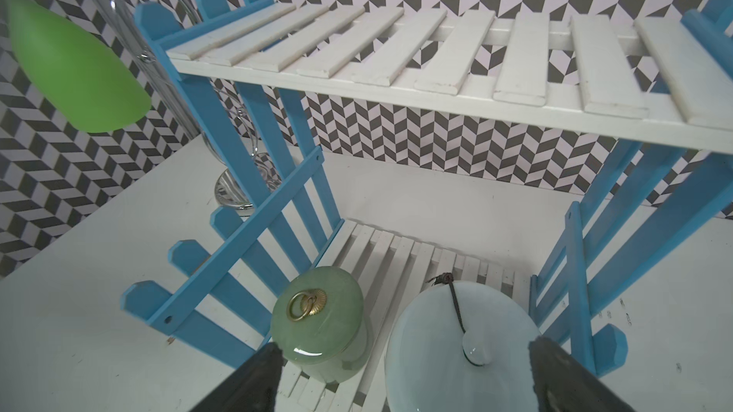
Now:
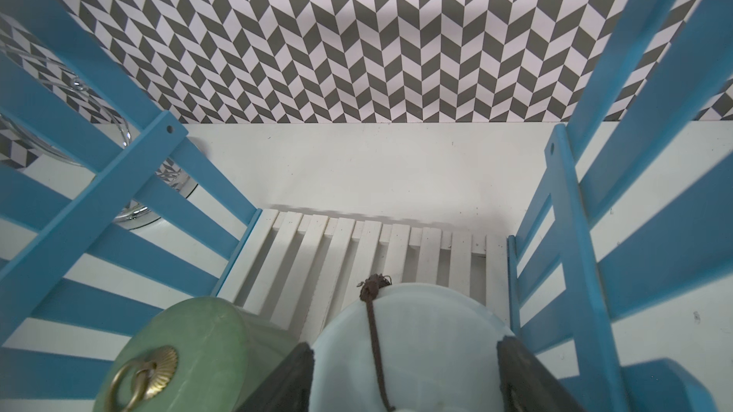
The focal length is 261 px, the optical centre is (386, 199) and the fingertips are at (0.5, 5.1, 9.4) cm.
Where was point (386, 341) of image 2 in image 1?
[461, 303]
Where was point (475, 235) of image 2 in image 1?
[505, 270]
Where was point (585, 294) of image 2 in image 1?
[578, 303]
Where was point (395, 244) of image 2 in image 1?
[443, 264]
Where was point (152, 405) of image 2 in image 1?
[313, 319]
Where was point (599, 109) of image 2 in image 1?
[602, 193]
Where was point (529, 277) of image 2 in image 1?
[544, 305]
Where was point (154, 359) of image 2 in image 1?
[314, 294]
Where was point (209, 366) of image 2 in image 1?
[344, 305]
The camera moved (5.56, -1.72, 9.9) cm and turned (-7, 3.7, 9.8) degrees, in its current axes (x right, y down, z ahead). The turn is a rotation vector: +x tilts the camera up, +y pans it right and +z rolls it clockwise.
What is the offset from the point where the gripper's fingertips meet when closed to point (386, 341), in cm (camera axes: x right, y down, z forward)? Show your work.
In image 1: (461, 303)
Lens distortion: small
With the camera's turn undone = (461, 303) rotated by (7, -3.7, -9.8) degrees = (454, 254)
Shift in y = 254 - 341 = -87 px
Pixels from centre = 254 - 199 = 55 px
Depth = (focal length · move down - pixels from centre · move ahead) / shift = (261 · (-1.72) - 55 · 9.9) / (-87) = (-448.92 - 544.5) / (-87) = -993.42 / (-87) = 11.4 cm
Right of the camera ≈ 0.0 cm
Down from the camera ≈ 5.8 cm
Offset = (right, down, depth) - fingertips = (0.0, 5.8, 11.4) - (0.5, 5.1, 9.4) = (-0.5, 0.7, 2.0) cm
Would the fingertips close on that exact spot? maybe
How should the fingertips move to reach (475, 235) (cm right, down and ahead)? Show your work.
In image 1: (505, 270)
Lens distortion: small, but non-square pixels can throw off triangulation
Estimated depth ≈ 27.1 cm
Right of the camera ≈ 9.2 cm
Down from the camera ≈ 3.5 cm
Offset = (right, down, depth) - fingertips = (9.2, 3.5, 27.1) - (0.5, 5.1, 9.4) = (8.7, -1.6, 17.7) cm
Would the fingertips close on that exact spot? no
